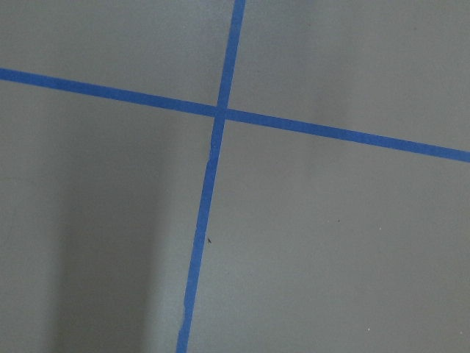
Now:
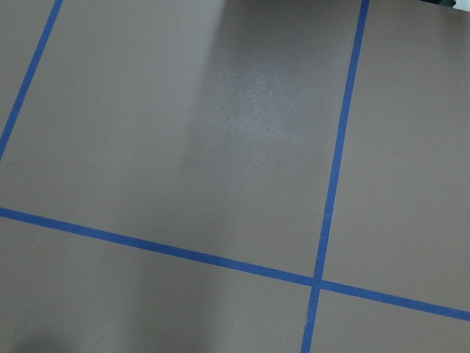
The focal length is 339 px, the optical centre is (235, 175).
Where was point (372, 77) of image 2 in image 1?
out of view
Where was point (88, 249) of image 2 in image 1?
out of view
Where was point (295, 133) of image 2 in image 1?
out of view
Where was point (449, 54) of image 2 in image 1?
out of view
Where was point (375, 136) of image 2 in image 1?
out of view
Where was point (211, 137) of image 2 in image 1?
out of view
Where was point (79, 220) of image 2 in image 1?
out of view
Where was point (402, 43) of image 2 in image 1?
out of view
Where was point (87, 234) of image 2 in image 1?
out of view
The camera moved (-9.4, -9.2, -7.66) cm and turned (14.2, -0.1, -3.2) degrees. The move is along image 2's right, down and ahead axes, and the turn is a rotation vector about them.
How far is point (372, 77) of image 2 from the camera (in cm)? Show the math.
Match in image 1: out of view, so can't triangulate
Estimated depth ~ 44.9 cm
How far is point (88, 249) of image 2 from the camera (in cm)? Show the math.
Match in image 1: out of view, so can't triangulate
Estimated depth ~ 39.0 cm
